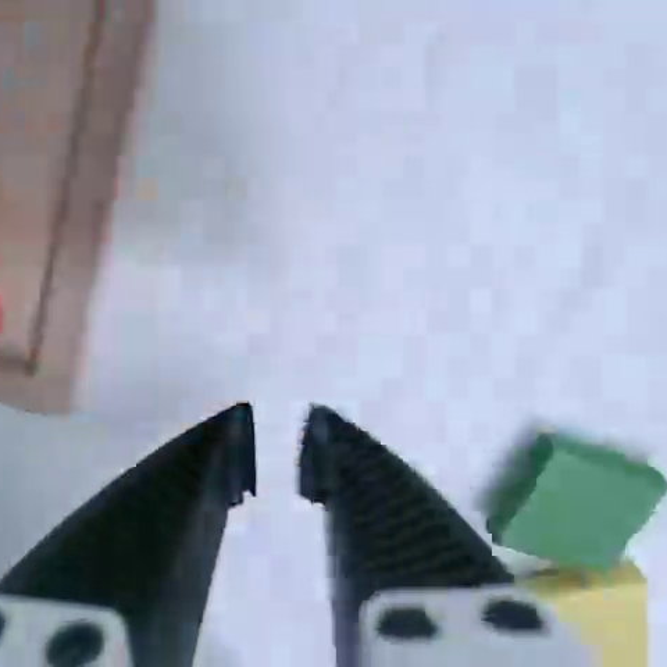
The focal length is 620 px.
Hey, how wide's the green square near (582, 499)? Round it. A gripper closing on the green square near (582, 499) needs an opening of about 4 centimetres.
